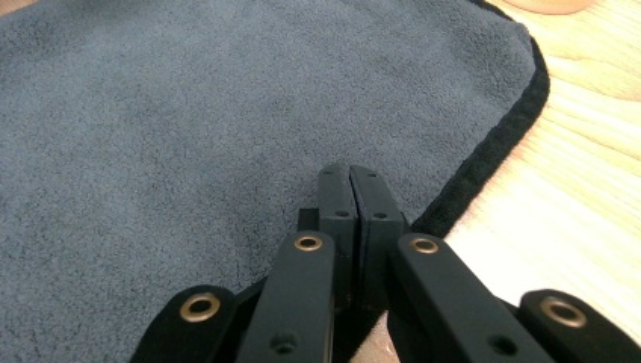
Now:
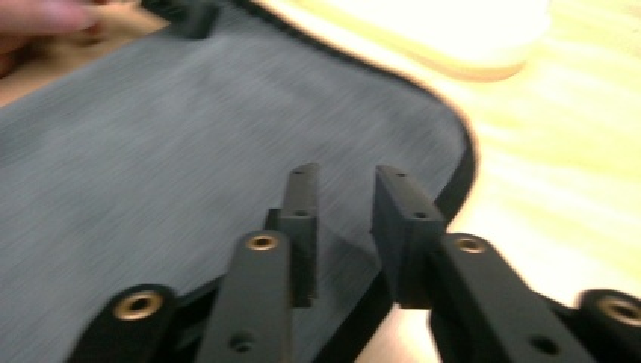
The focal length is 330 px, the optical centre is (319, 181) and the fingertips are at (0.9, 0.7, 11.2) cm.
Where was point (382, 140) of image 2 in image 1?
[447, 56]
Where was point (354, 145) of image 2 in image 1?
[416, 61]
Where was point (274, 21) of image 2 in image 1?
out of view
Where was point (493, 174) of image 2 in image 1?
[560, 103]
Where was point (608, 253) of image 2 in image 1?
out of view
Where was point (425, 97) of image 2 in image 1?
[495, 13]
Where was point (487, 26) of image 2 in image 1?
out of view
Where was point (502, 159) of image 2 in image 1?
[570, 90]
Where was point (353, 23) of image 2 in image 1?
out of view
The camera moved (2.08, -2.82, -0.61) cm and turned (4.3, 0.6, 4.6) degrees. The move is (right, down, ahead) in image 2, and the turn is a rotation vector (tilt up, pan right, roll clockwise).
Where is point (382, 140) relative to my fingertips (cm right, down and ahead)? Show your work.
Match in image 1: (447, 56)
Lens distortion: small
Corrected for the turn = (447, 56) rotated by (-4.3, -0.6, -4.6) degrees = (431, 75)
Disparity in y = 75 − 140 = -65 px
Pixels from centre = 75 − 181 = -106 px
Depth = (focal length × move down − pixels from centre × move ahead) ÷ disparity = (330 × (-2.82) − (-106) × (-0.61)) ÷ (-65) = (-930.6 − 64.66) ÷ (-65) = -995.26 ÷ (-65) = 15.3 cm
Right of the camera = (x − centre x) × depth ÷ focal length = (382 − 319) × 15.3 ÷ 330 = 2.9 cm
Down from the camera = (y − centre y) × depth ÷ focal length = (140 − 181) × 15.3 ÷ 330 = -1.9 cm
From the fingertips = (right, down, depth) − fingertips = (2.9, -1.9, 15.3) − (0.9, 0.7, 11.2) = (2.0, -2.6, 4.1) cm
Would the fingertips close on that exact spot? no
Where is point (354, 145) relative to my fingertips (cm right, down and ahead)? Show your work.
Match in image 1: (416, 61)
Lens distortion: small
Corrected for the turn = (416, 61) rotated by (-4.3, -0.6, -4.6) degrees = (401, 82)
Disparity in y = 82 − 145 = -63 px
Pixels from centre = 82 − 181 = -99 px
Depth = (focal length × move down − pixels from centre × move ahead) ÷ disparity = (330 × (-2.82) − (-99) × (-0.61)) ÷ (-63) = (-930.6 − 60.39) ÷ (-63) = -990.99 ÷ (-63) = 15.7 cm
Right of the camera = (x − centre x) × depth ÷ focal length = (354 − 319) × 15.7 ÷ 330 = 1.7 cm
Down from the camera = (y − centre y) × depth ÷ focal length = (145 − 181) × 15.7 ÷ 330 = -1.7 cm
From the fingertips = (right, down, depth) − fingertips = (1.7, -1.7, 15.7) − (0.9, 0.7, 11.2) = (0.8, -2.4, 4.5) cm
Would the fingertips close on that exact spot? no
